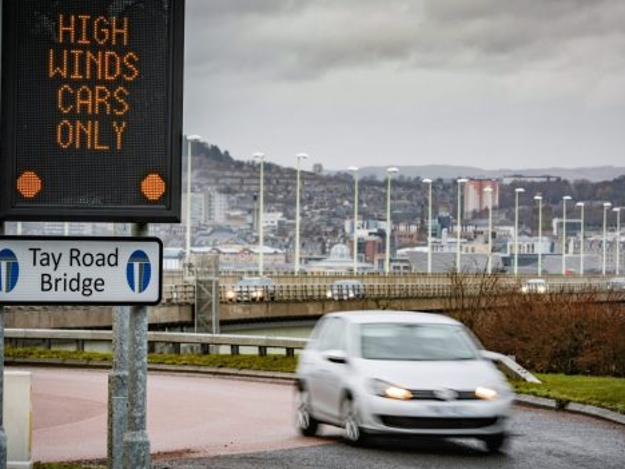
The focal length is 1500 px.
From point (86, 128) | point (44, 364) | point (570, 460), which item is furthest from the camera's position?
point (44, 364)

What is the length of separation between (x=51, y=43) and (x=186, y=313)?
225 ft

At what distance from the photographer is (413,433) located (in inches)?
672

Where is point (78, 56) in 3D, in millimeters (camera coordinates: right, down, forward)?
(-1350, -1023, 8622)

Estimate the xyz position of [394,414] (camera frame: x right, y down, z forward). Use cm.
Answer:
(94, 205, 1709)

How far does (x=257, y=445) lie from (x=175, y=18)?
10.2 metres

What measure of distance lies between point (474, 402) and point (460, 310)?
27733mm

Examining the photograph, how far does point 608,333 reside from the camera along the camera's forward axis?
3493 cm

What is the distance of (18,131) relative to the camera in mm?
8714

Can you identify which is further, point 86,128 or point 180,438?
point 180,438

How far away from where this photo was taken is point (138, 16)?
28.7ft

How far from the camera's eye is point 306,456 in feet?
55.8

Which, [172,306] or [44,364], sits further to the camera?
[172,306]

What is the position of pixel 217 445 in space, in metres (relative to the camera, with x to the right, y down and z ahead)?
(-1.17, 2.58, 18.34)

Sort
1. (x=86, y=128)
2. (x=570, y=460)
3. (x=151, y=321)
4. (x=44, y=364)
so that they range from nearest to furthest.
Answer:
(x=86, y=128) < (x=570, y=460) < (x=44, y=364) < (x=151, y=321)

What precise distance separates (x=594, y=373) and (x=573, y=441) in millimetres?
16386

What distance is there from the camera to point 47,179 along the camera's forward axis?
873cm

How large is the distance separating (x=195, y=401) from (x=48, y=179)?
54.2ft

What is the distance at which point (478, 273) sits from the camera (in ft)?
166

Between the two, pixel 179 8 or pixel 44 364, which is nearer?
pixel 179 8

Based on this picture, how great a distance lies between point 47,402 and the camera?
2463 cm

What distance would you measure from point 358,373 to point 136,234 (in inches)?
347

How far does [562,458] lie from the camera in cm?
1707
